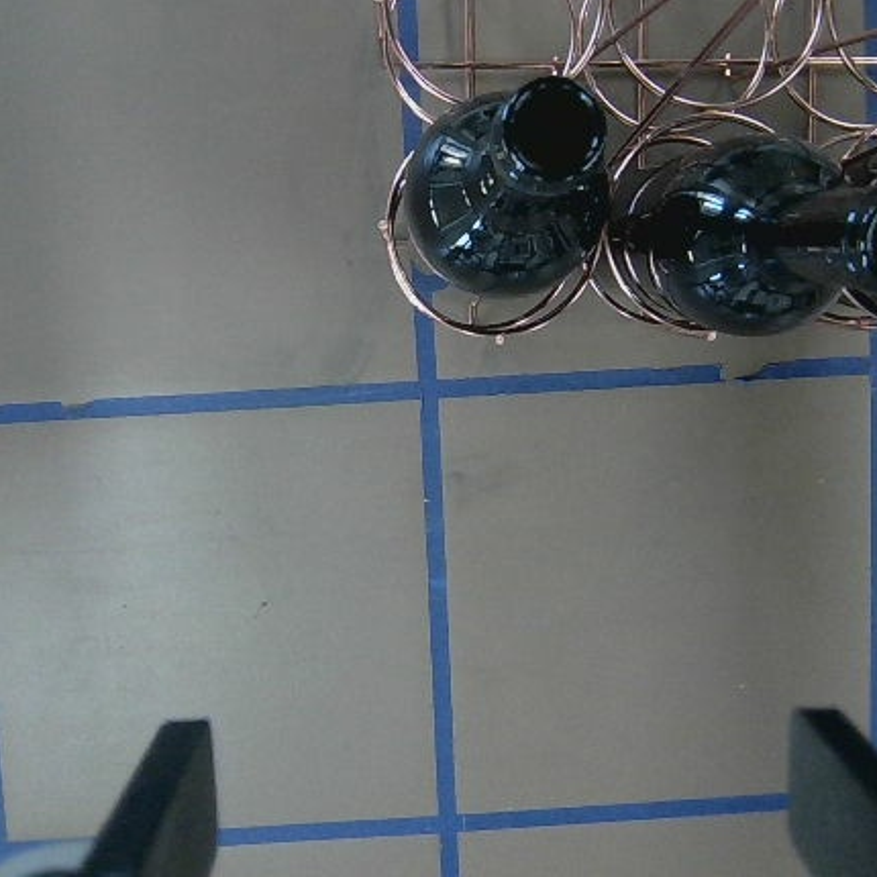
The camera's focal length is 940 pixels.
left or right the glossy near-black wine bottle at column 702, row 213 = Right
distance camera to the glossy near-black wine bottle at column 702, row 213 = 32.2 cm
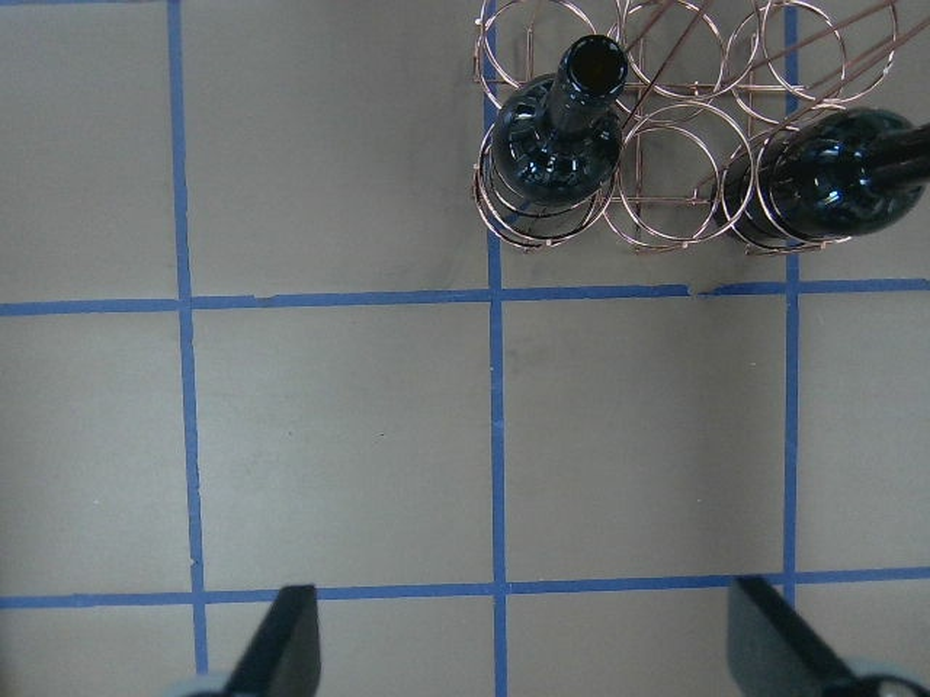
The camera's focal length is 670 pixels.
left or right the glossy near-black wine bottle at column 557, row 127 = Right
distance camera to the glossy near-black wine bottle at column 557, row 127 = 32.7 cm
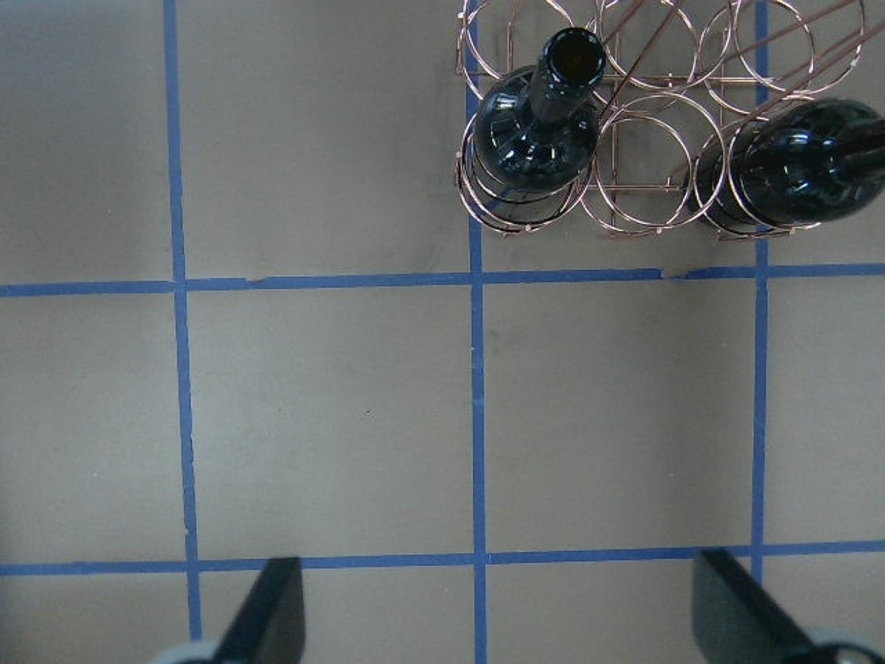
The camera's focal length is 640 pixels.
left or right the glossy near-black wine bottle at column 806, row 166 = Right
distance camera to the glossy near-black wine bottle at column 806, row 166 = 35.9 cm
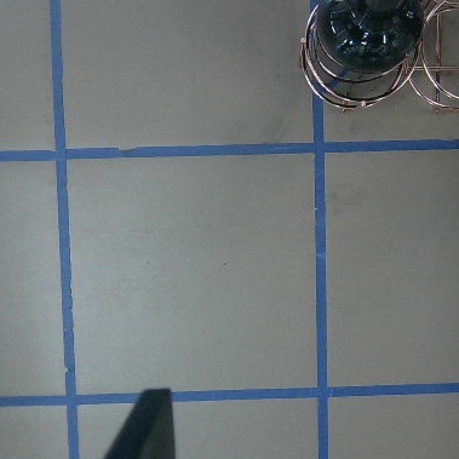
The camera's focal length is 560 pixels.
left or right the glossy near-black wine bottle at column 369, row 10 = Right
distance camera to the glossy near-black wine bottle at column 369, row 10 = 33.6 cm
